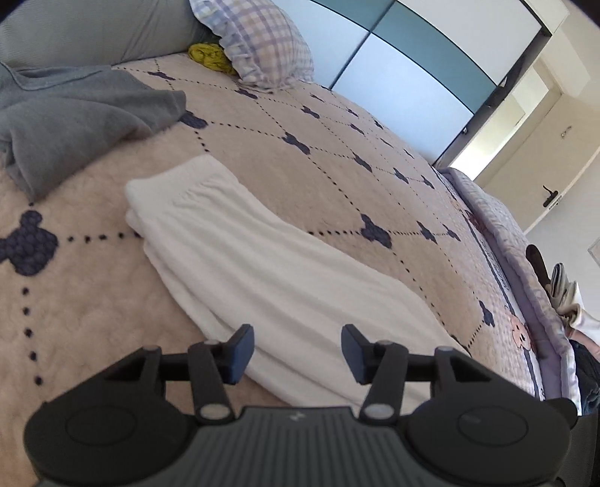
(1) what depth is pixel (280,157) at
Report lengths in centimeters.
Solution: It's roughly 40.6 centimeters from the lens.
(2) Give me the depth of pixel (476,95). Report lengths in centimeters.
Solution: Pixel (476,95) sits about 135.4 centimeters away.
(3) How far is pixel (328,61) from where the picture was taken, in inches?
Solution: Estimated at 55.9 inches.
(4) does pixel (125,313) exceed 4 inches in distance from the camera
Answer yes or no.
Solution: yes
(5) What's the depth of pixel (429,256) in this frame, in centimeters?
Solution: Estimated at 46.8 centimeters.
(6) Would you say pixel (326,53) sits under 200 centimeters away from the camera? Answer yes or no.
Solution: yes
